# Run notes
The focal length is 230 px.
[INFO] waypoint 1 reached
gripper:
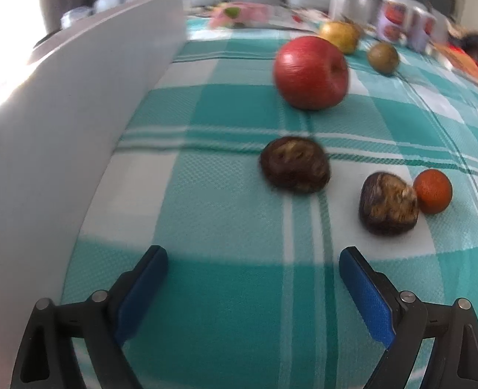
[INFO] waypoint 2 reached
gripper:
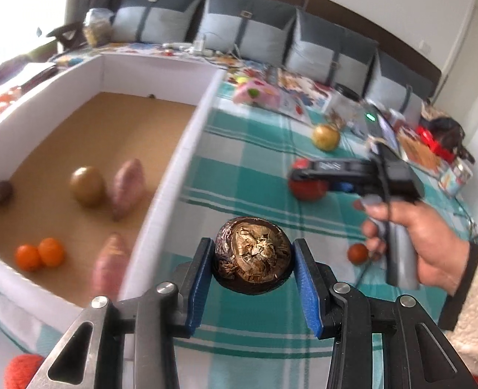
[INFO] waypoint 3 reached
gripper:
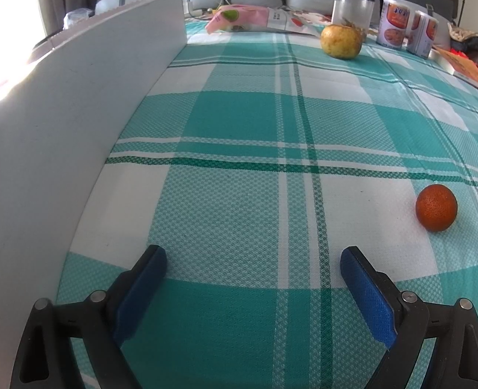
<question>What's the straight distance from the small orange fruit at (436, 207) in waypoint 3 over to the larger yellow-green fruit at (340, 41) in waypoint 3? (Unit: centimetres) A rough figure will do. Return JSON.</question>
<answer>{"estimate_cm": 27}</answer>
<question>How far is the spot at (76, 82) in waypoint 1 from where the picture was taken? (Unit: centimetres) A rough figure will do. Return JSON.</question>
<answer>{"estimate_cm": 11}</answer>
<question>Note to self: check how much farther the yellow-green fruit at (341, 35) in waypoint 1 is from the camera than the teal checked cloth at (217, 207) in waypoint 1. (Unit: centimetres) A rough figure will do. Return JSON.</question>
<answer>{"estimate_cm": 11}</answer>
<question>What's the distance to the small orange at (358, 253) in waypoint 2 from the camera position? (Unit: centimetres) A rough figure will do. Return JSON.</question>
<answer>{"estimate_cm": 27}</answer>
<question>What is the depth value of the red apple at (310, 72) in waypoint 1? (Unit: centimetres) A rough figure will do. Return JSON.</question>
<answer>{"estimate_cm": 15}</answer>
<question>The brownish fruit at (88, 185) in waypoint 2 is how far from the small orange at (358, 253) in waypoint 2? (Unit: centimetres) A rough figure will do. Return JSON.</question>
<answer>{"estimate_cm": 35}</answer>
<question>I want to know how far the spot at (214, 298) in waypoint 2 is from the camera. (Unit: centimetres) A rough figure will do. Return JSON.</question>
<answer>{"estimate_cm": 22}</answer>
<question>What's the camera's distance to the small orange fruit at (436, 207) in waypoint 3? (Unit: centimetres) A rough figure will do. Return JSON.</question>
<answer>{"estimate_cm": 10}</answer>
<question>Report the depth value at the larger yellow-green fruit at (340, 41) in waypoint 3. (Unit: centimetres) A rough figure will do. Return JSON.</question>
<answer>{"estimate_cm": 25}</answer>
